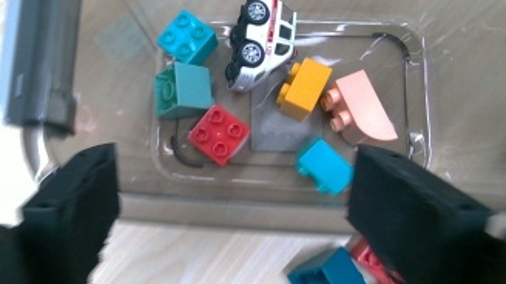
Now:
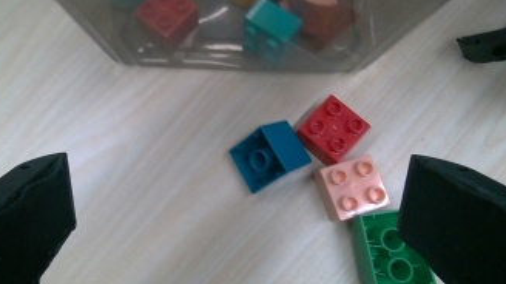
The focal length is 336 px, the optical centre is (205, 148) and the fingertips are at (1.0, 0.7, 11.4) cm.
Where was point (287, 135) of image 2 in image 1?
[345, 263]
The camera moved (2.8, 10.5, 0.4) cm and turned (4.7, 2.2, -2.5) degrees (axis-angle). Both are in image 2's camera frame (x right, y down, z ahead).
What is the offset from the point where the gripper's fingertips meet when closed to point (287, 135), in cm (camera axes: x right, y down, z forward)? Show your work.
Match in image 1: (345, 263)
Lens distortion: small
Corrected for the turn = (345, 263) rotated by (-4.7, -2.2, 2.5) degrees = (329, 299)
Disparity in y = 299 - 135 = 164 px
Pixels from centre = 299 - 148 = 151 px
Depth = (focal length * move down - pixels from centre * move ahead) / disparity = (336 * 10.5 - 151 * 0.4) / 164 = (3528 - 60.4) / 164 = 3467.6 / 164 = 21.1 cm
Right of the camera = (x - centre x) * depth / focal length = (287 - 205) * 21.1 / 336 = 5.1 cm
Down from the camera = (y - centre y) * depth / focal length = (135 - 148) * 21.1 / 336 = -0.8 cm
Offset = (right, down, depth) - fingertips = (5.1, -0.8, 21.1) - (1.0, 0.7, 11.4) = (4.1, -1.5, 9.7) cm
Between the fingers? no
